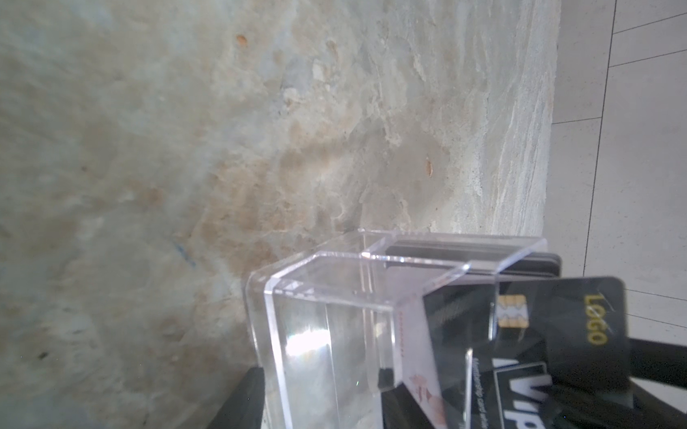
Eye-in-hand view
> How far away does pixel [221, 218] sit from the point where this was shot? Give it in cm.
8.0 centimeters
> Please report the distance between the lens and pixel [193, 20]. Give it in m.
0.072 meters
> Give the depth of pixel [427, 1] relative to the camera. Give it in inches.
6.2 inches
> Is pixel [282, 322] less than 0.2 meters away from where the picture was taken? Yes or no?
Yes
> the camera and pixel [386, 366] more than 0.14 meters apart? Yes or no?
No
